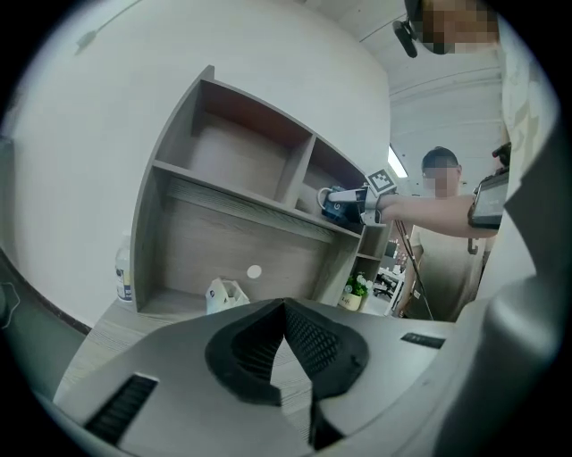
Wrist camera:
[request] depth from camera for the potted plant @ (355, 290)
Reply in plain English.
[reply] Around 22.6 inches.
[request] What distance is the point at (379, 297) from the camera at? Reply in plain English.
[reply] 113.5 inches from the camera.
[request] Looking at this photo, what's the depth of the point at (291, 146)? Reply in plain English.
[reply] It's roughly 15.9 inches from the lens.
